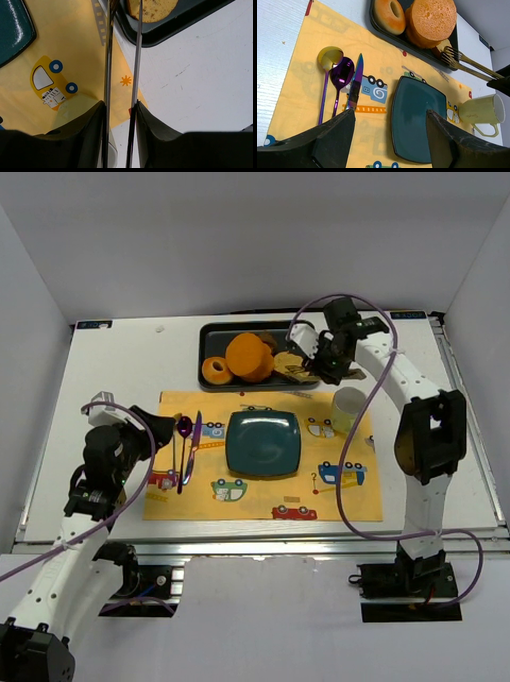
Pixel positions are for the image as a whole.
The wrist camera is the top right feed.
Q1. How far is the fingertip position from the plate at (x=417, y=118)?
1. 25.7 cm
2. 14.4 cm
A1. 1

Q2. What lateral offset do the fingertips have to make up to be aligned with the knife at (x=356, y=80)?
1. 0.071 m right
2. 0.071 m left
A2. 2

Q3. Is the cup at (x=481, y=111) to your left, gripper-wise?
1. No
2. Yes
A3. 1

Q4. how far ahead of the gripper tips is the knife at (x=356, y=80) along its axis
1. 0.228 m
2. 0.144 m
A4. 2

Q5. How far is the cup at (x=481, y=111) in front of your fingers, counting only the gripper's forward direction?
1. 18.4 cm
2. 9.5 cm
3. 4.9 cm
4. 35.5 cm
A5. 1

